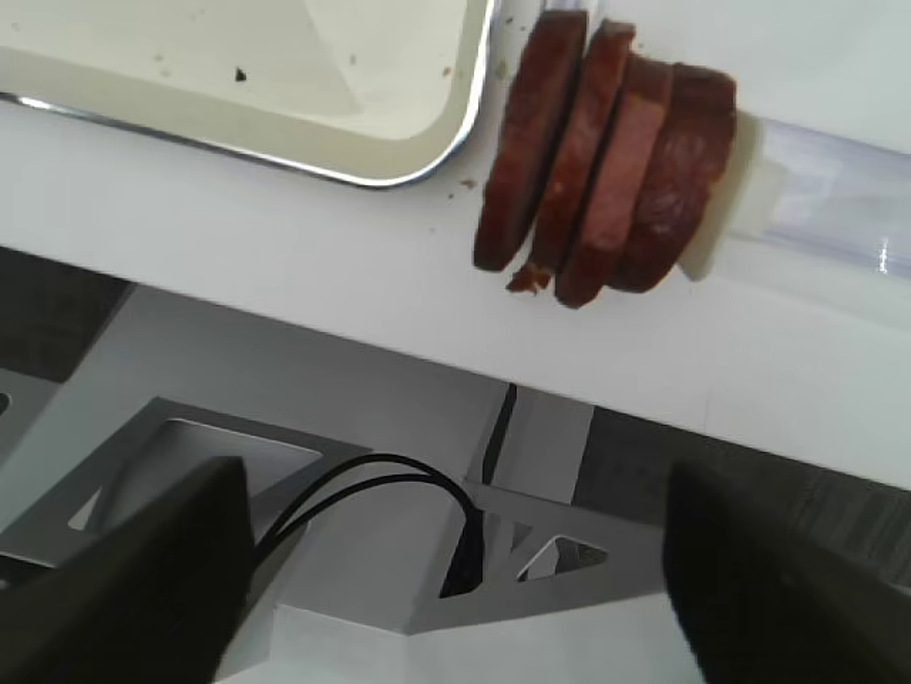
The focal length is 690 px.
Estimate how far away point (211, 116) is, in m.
0.210
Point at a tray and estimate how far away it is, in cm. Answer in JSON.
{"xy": [352, 91], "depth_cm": 21.2}
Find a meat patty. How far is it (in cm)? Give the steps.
Position in the image: (543, 91)
Edge pixels: (501, 130), (554, 147)
Size in pixels = √((554 − 501)² + (147 − 130)²) = 56 px
Physical size ≈ 1.2 cm
Depth = focal length × physical size ÷ size in pixels = 690 × 1.2 ÷ 56 = 14.8 cm
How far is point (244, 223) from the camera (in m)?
0.235
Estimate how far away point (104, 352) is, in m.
0.516
